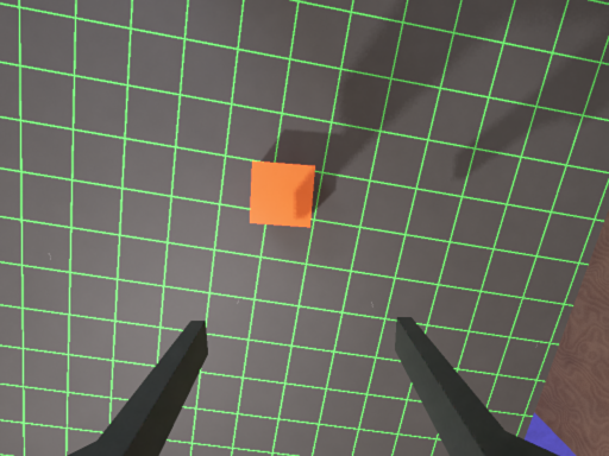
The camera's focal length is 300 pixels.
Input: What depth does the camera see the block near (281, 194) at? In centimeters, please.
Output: 15.4 centimeters
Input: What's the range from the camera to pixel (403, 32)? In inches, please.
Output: 6.7 inches
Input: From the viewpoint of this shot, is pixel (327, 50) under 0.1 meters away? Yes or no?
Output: No
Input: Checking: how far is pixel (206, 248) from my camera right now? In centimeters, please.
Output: 19.2 centimeters
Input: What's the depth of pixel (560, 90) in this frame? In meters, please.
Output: 0.178 meters
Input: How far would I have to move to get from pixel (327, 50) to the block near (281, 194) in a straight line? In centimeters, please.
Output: 9.0 centimeters
